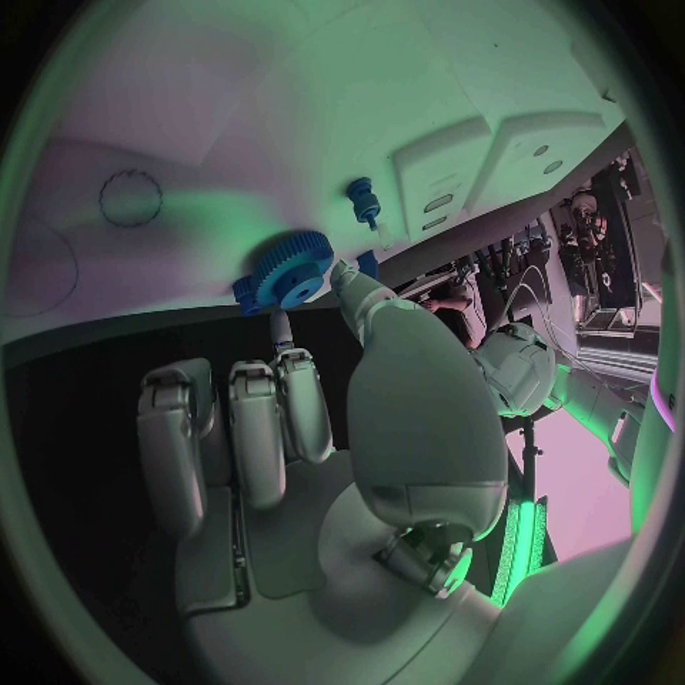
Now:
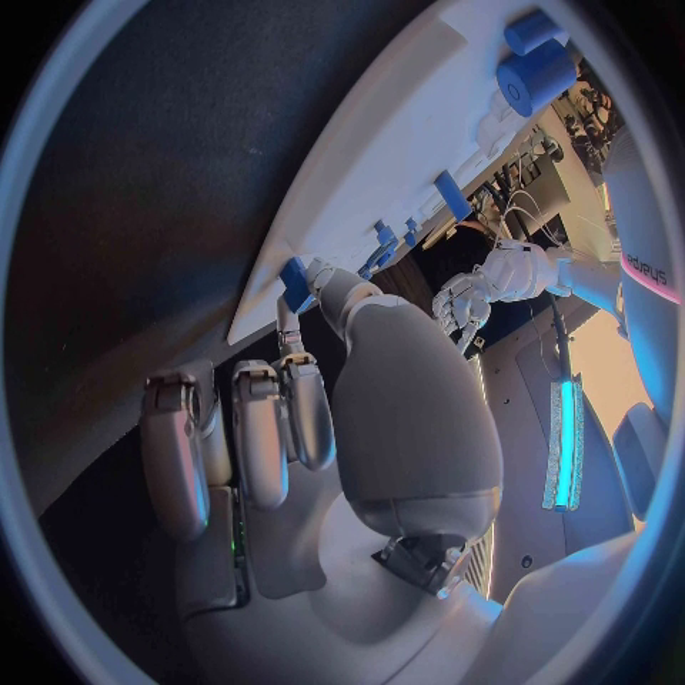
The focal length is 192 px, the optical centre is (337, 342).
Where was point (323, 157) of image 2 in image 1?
out of view
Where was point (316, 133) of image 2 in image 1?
out of view
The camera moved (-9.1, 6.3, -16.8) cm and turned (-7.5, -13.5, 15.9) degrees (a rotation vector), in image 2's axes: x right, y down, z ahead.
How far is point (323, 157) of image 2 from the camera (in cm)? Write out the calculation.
Same point in image 1: out of view, so can't triangulate
Estimated depth ≈ 6.5 cm
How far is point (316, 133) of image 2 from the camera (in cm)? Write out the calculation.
Same point in image 1: out of view, so can't triangulate
Estimated depth ≈ 6.2 cm
